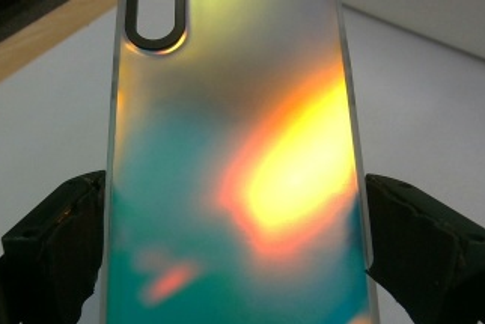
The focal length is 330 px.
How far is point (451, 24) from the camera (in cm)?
24.3
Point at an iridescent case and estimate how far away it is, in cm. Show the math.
Pixel: (238, 187)
Edge pixels: (106, 180), (362, 180)
Span in pixels = 362 - 106 = 256 px
Physical span ≈ 6.5 cm
Depth = focal length · physical span / span in pixels = 330 · 6.5 / 256 = 8.4 cm
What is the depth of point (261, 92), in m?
0.086
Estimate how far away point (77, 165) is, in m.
0.247
